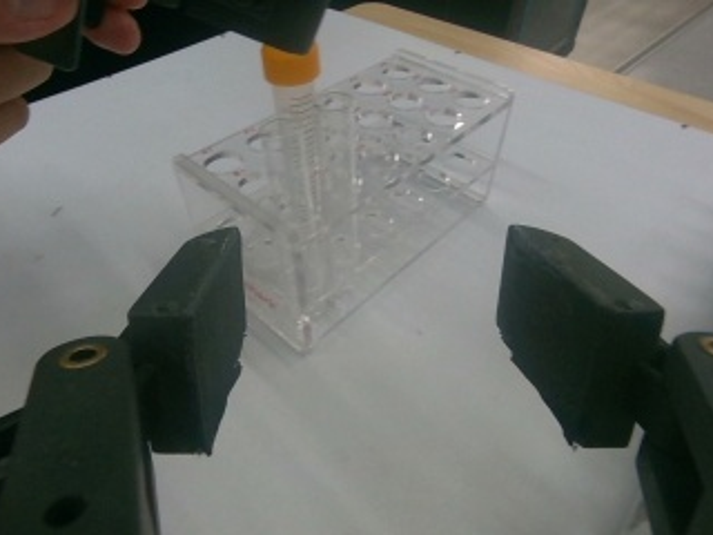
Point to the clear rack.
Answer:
(391, 143)

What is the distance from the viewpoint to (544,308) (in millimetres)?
90

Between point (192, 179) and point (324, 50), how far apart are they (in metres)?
0.306

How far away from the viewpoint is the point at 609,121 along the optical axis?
1.219 ft

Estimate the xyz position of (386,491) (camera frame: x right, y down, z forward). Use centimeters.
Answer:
(1.1, 8.5, 18.4)

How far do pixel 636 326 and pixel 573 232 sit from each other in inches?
9.00

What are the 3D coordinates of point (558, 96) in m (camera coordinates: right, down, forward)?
(0.163, -0.138, 0.397)

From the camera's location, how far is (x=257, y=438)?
0.198 metres

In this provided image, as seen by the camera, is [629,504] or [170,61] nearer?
[629,504]

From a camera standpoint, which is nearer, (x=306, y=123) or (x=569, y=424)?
(x=569, y=424)

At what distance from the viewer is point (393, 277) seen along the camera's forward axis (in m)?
0.259

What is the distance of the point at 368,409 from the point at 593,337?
0.469 feet

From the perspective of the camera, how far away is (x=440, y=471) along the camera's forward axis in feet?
0.623

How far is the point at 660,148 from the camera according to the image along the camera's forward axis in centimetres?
34.7

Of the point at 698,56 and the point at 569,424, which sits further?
the point at 698,56

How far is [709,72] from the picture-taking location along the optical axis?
6.664ft

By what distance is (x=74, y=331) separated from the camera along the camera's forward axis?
0.762ft

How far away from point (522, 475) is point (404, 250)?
0.398 feet
